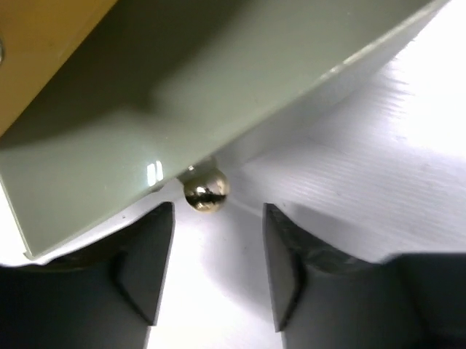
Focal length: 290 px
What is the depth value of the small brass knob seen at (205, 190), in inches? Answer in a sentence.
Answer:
The small brass knob seen at (205, 190) sits 5.6 inches from the camera.
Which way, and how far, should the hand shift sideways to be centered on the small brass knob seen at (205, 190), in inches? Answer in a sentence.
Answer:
Centering the tool tip on the small brass knob seen at (205, 190) calls for a sideways translation of 0.2 inches to the left.
